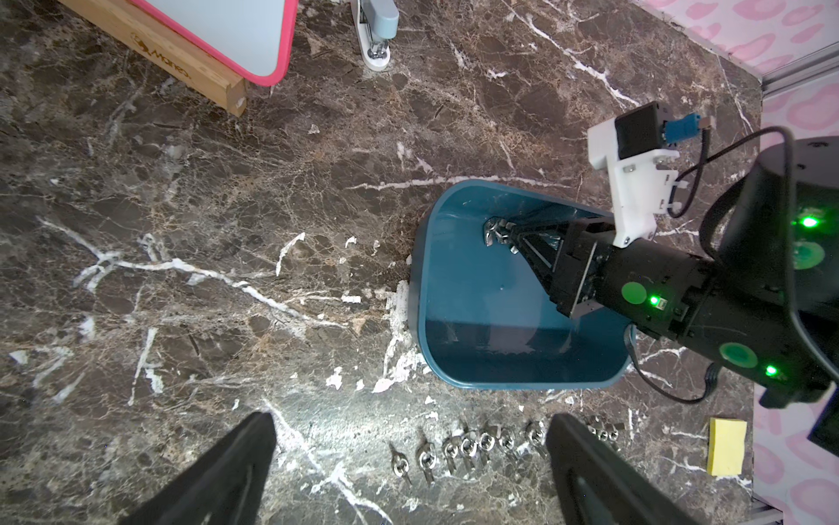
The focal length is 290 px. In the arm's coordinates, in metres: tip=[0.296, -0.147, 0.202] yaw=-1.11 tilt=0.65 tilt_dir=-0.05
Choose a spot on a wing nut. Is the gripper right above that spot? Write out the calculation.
Wing nut: at (497, 232)
Spot straight below the gripper: (338, 339)
Gap right in the picture ~ 0.166 m
Gap up in the picture ~ 0.100 m
Picture right, in the arm's axes = (cos(yaw), sin(yaw)) = (cos(-1.11), sin(-1.11)) = (0.445, -0.896)
Picture up, in the arm's axes = (-sin(yaw), cos(yaw)) = (0.896, 0.445)
Move = gap right * picture right + gap up * picture up = 0.166 * (0.445, -0.896) + 0.100 * (0.896, 0.445) = (0.163, -0.104) m
New position = tip + move = (0.296, -0.147) + (0.163, -0.104) = (0.459, -0.251) m
Distance to move = sqrt(0.163**2 + (-0.104)**2) = 0.193 m
Lined up (within 0.02 m)? 0.193 >= 0.02, so no
